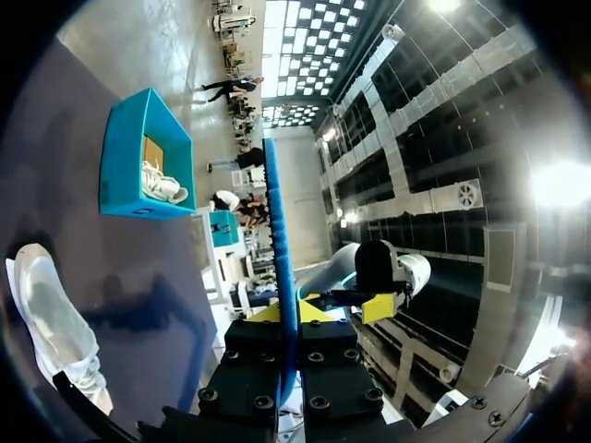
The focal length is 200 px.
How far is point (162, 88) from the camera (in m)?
1.668
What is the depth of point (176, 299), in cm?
59.9
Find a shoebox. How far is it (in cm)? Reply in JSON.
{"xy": [223, 221], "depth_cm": 149.1}
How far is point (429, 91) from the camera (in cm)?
361.3
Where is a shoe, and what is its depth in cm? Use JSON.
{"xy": [159, 186], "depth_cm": 44.0}
